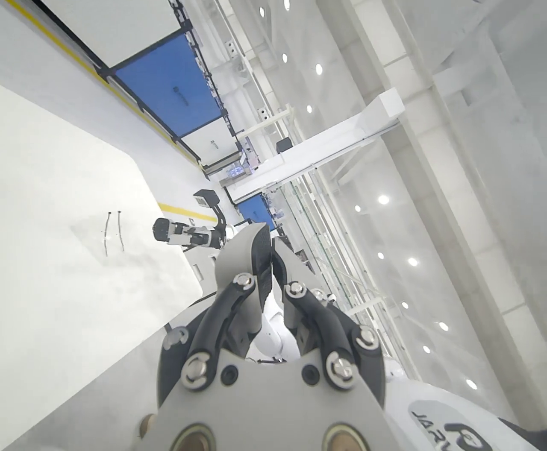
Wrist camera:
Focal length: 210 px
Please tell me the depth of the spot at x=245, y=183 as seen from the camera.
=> Approximately 3.73 m
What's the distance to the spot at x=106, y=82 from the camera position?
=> Approximately 1.67 m
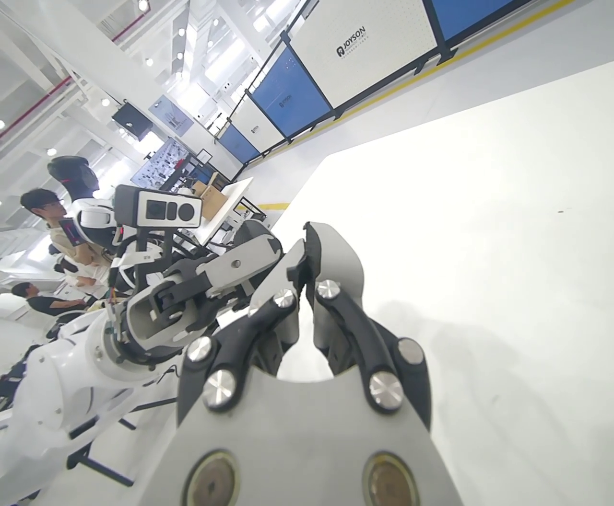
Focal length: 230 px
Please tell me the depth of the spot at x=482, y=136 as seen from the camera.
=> Approximately 0.32 m
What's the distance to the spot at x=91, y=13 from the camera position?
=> Approximately 3.52 m
